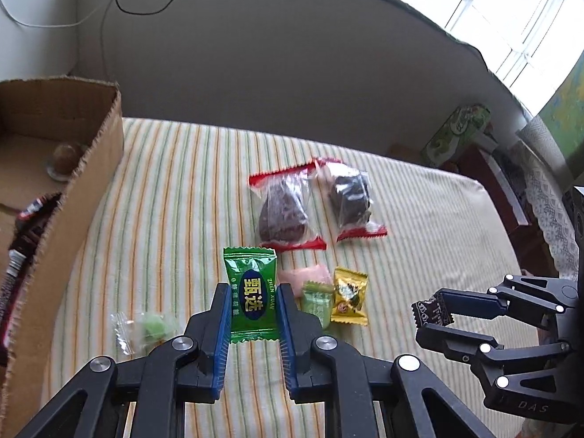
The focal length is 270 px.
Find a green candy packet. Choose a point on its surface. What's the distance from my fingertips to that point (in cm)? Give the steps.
Where the fingertips would meet: pixel (252, 293), depth: about 13.1 cm
Green candy packet: pixel (250, 265), depth: about 12.6 cm
Forward = object depth - fingertip depth = 12.6 - 13.1 = -0.5 cm
Right of the fingertips: about -0.1 cm
Down from the fingertips: about -1.4 cm
Total distance = sqrt(forward^2 + right^2 + down^2) = sqrt((-0.5)^2 + (-0.1)^2 + (-1.4)^2) = 1.5 cm
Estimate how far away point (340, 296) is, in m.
0.184
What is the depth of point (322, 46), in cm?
51.4
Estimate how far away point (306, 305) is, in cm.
17.6
